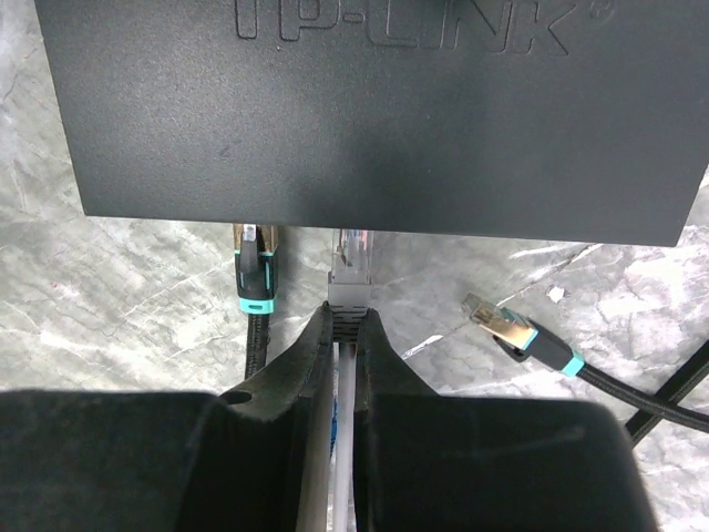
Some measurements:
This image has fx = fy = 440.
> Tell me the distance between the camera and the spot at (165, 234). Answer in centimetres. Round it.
14 cm
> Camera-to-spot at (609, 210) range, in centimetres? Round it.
11 cm
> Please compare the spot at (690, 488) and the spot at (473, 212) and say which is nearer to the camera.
the spot at (473, 212)
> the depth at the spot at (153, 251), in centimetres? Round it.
15 cm
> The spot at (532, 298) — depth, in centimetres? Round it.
15 cm
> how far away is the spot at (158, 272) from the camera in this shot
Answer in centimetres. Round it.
15 cm
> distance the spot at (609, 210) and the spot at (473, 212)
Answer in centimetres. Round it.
3 cm
